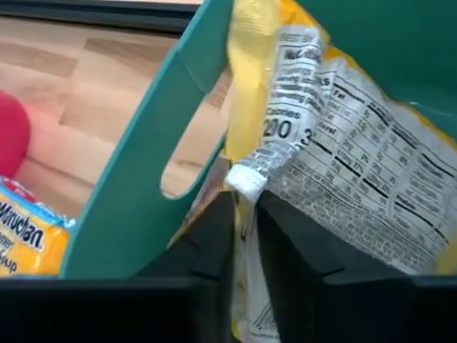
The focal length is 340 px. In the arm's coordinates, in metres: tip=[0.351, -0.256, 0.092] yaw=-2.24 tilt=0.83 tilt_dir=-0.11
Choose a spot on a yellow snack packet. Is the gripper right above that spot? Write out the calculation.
Yellow snack packet: at (336, 146)
Going straight down, the gripper lands at: (324, 232)
Error right in the image ≈ 0.023 m
Error up in the image ≈ 0.024 m
Image right, in the arm's axes = (cos(yaw), sin(yaw)) = (cos(-2.24), sin(-2.24)) = (-0.620, -0.784)
Image up, in the arm's axes = (-sin(yaw), cos(yaw)) = (0.784, -0.620)
Move = error right * image right + error up * image up = 0.023 * (-0.620, -0.784) + 0.024 * (0.784, -0.620) = (0.005, -0.033) m
Target = tip + move = (0.351, -0.256) + (0.005, -0.033) = (0.356, -0.289) m
Length of the move = sqrt(0.005^2 + (-0.033)^2) = 0.033 m
Lined up (within 0.02 m)? 0.033 >= 0.02, so no
